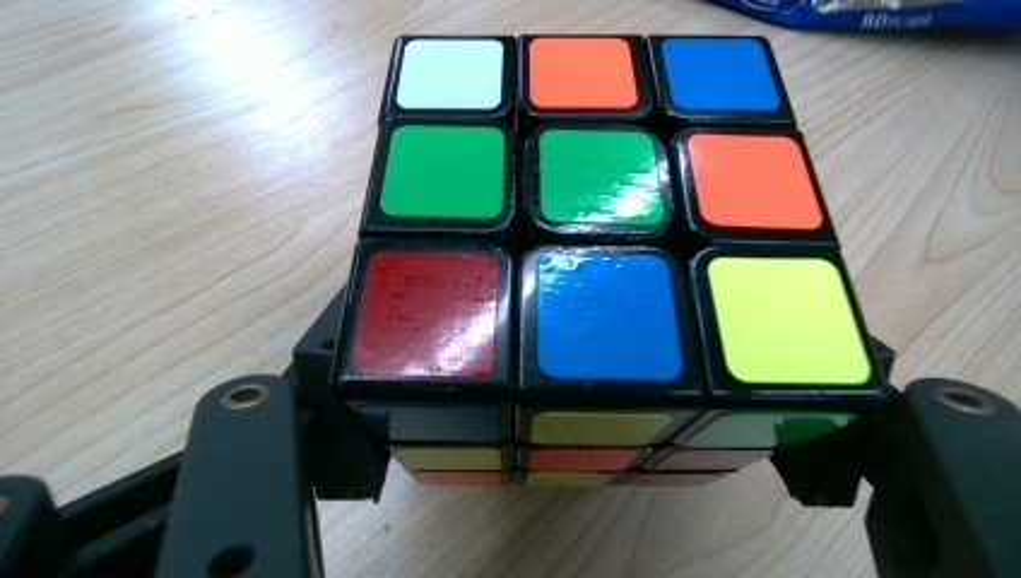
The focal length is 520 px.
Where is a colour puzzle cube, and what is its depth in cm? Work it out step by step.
Pixel: (605, 335)
Edge pixels: (355, 261), (841, 261)
Span in pixels = 841 - 355 = 486 px
True span ≈ 6.1 cm
Depth = focal length × true span / span in pixels = 520 × 6.1 / 486 = 6.5 cm
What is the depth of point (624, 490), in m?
0.120
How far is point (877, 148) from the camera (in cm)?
18.3
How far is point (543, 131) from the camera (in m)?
0.076
